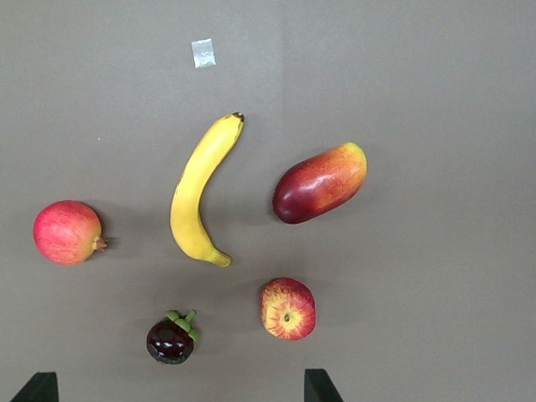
the apple near (288,308) depth estimate - 0.50 m
the apple near (288,308) grasp width - 0.07 m
range to the banana near (198,189) - 0.49 m
